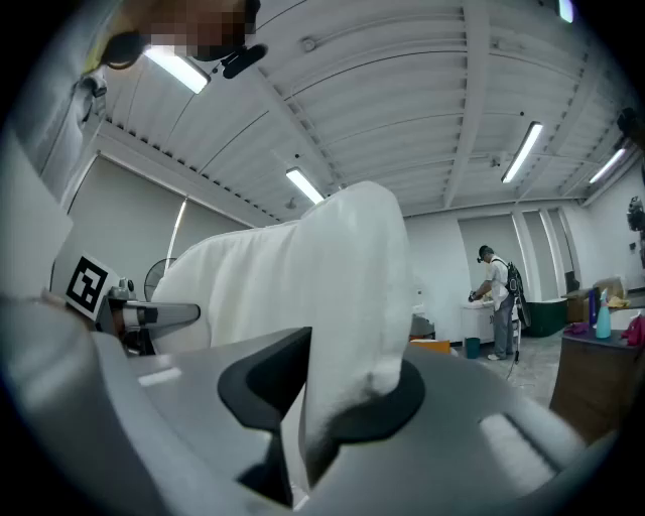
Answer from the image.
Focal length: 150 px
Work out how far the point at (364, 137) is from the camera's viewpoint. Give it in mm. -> Around 1576 millimeters.
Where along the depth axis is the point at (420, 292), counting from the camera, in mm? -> Around 2503 millimeters.
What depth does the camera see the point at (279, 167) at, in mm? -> Around 2097 millimeters.
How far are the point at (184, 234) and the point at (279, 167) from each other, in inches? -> Around 78.1 inches.
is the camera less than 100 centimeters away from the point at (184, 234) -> No.
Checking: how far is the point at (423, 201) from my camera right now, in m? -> Around 2.755 meters.
